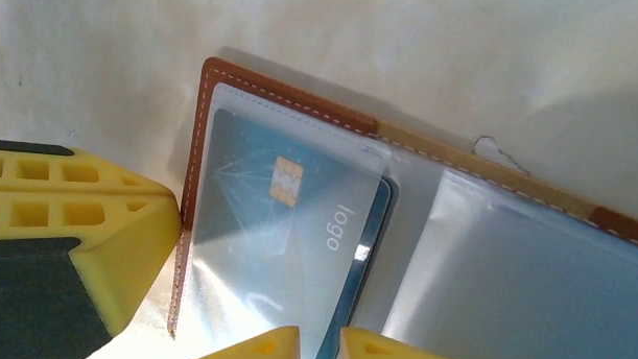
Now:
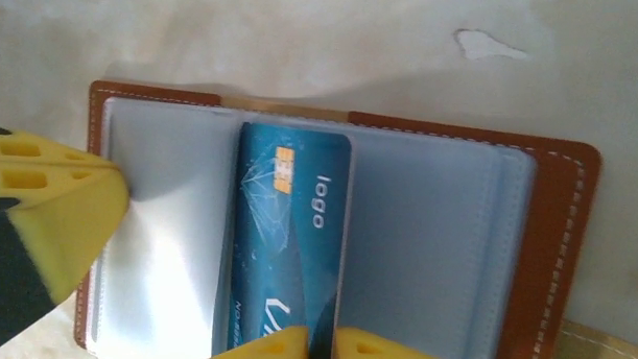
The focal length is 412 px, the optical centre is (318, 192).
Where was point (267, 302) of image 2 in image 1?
moved
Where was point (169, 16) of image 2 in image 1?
out of view
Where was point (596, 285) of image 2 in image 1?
out of view
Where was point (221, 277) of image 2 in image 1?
hidden
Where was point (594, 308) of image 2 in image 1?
out of view
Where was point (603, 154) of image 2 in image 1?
out of view
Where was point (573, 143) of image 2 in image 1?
out of view
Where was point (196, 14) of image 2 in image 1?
out of view
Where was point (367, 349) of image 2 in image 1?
on the gripper
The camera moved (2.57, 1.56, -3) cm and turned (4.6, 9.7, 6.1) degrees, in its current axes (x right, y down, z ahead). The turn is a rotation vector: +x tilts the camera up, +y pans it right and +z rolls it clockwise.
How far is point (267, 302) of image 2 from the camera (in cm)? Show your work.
Same point in image 1: it moved, so can't triangulate
Estimated depth ≈ 10.5 cm
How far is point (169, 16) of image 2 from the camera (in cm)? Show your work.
Same point in image 1: out of view, so can't triangulate
Estimated depth ≈ 13.4 cm
